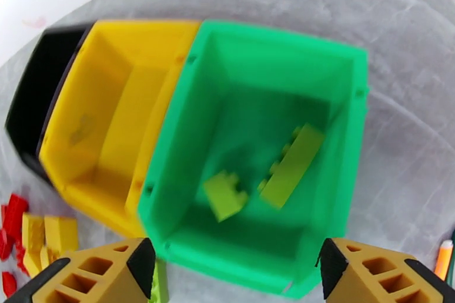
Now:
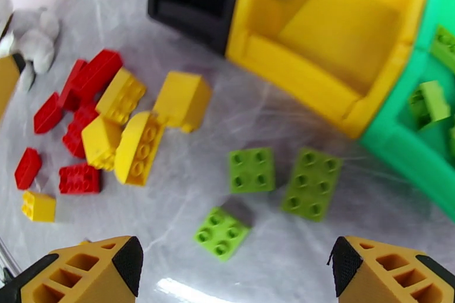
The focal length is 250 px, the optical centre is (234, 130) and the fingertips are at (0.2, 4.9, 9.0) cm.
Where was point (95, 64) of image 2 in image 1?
[11, 208]
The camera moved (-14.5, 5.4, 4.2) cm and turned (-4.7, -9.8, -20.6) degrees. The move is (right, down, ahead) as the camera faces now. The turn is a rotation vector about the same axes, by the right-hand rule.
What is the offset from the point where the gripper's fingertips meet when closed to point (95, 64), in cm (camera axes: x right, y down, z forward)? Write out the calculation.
Match in image 1: (11, 208)
Lens distortion: too large to triangulate
Depth by eye ≈ 24.7 cm
Right of the camera ≈ -16.2 cm
Down from the camera ≈ -7.7 cm
Offset = (right, down, depth) - fingertips = (-16.2, -7.7, 24.7) - (0.2, 4.9, 9.0) = (-16.4, -12.6, 15.7) cm
Between the fingers? no
